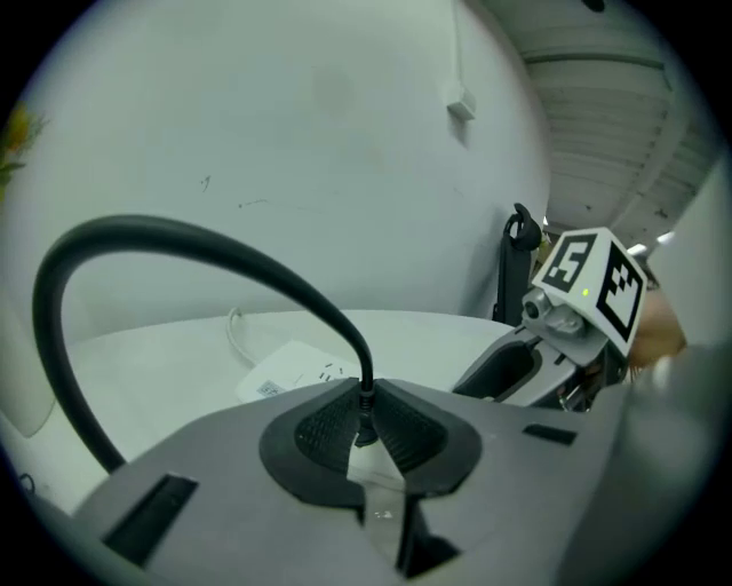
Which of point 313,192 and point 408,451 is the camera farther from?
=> The farther one is point 313,192.
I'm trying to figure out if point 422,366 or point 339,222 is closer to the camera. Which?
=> Looks like point 422,366.
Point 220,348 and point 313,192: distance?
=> Estimated: 28.9 cm.
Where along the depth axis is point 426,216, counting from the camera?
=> Its depth is about 42.1 cm.
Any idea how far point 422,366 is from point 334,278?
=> roughly 23.7 cm
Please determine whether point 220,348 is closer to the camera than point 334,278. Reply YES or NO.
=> YES
